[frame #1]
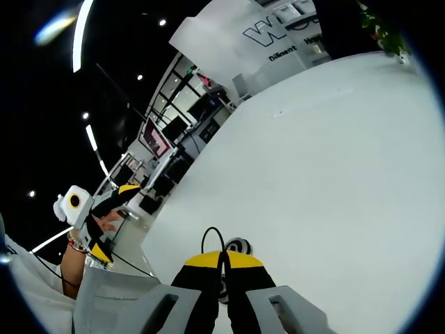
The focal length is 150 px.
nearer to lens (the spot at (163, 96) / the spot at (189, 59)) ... the spot at (189, 59)
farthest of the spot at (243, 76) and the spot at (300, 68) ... the spot at (243, 76)
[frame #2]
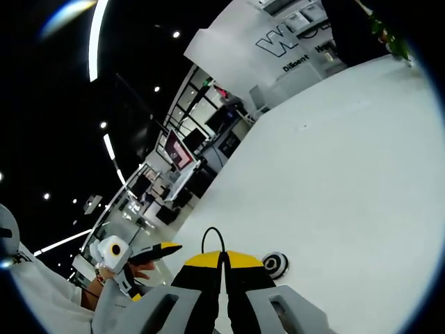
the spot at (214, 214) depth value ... 0.5 m
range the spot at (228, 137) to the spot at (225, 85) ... 1.0 m
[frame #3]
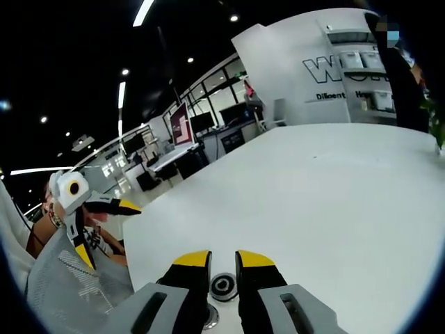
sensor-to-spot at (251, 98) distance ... 2.2 m
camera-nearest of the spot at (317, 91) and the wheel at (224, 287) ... the wheel at (224, 287)
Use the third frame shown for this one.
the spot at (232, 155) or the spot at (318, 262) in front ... the spot at (318, 262)
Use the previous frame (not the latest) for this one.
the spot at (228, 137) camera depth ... 2.3 m
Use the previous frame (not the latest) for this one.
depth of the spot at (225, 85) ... 2.2 m
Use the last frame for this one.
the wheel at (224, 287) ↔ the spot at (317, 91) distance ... 2.6 m
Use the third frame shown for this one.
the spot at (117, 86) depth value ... 2.1 m
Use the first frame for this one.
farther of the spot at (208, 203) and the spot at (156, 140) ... the spot at (156, 140)
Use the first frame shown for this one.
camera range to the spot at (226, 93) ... 2.2 m
